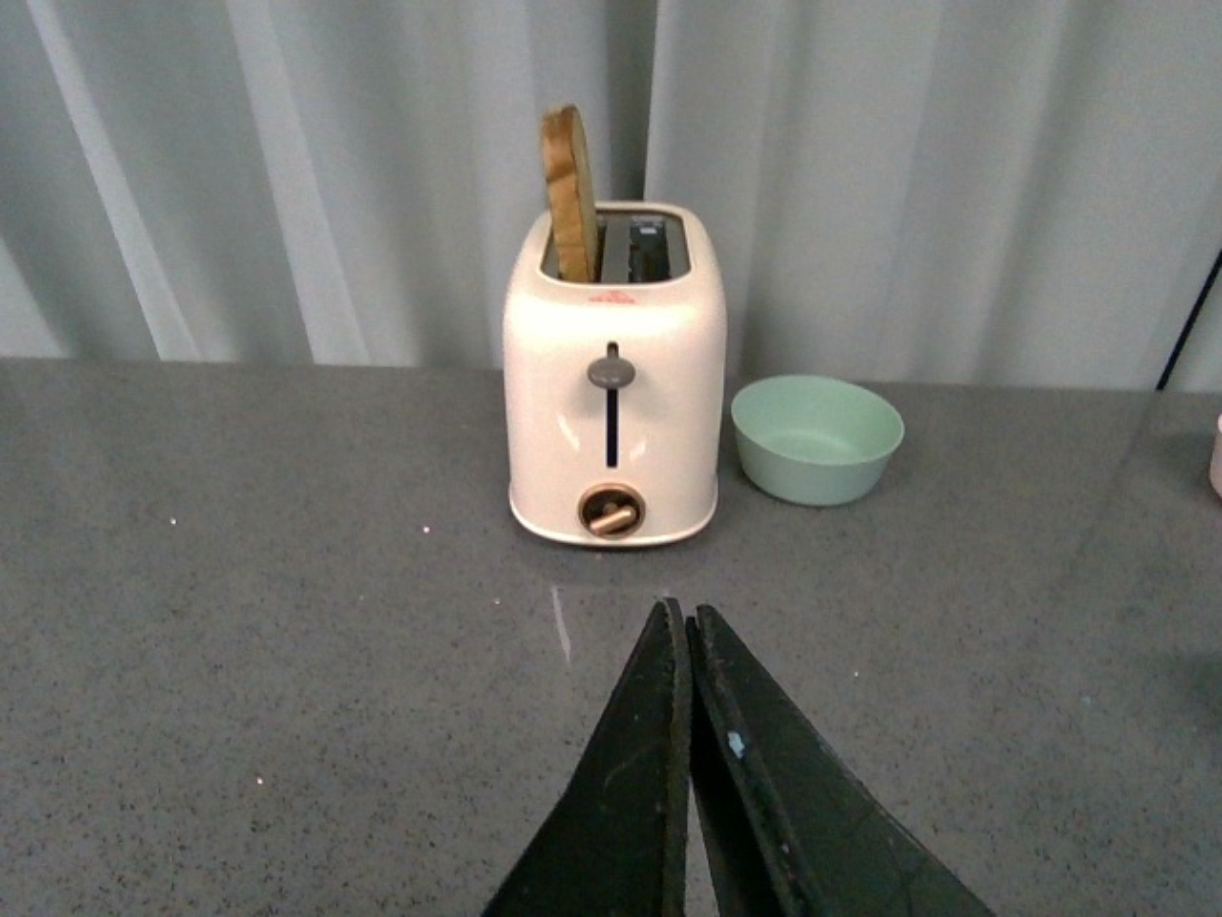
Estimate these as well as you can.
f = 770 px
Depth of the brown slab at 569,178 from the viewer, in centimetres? approx. 42.9 centimetres
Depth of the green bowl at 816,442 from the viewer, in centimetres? approx. 59.5 centimetres
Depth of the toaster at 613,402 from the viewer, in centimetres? approx. 41.0 centimetres
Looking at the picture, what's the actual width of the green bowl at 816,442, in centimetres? approx. 11.4 centimetres
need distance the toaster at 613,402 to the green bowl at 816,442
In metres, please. approx. 0.245 metres
